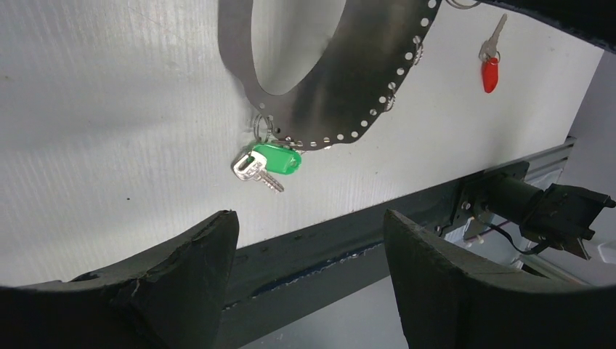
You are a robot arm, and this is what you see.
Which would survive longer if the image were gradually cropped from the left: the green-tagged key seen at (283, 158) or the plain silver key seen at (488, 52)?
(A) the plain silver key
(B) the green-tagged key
(A) the plain silver key
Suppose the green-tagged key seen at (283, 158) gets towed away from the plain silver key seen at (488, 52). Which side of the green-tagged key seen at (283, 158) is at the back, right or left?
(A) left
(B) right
(B) right
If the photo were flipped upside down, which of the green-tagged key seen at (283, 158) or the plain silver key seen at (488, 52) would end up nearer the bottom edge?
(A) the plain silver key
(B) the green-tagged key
(A) the plain silver key
